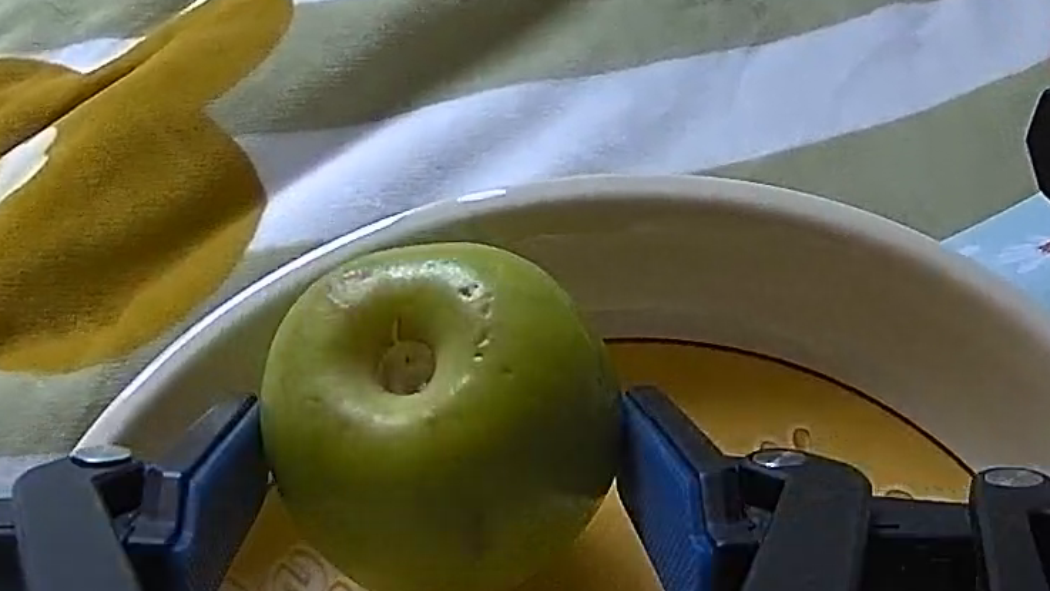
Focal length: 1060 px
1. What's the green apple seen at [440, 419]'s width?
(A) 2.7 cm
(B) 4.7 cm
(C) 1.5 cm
B
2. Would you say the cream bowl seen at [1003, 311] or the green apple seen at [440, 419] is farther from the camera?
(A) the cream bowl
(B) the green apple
A
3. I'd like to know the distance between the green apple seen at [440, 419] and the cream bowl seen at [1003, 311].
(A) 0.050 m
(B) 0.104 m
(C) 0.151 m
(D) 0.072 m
B
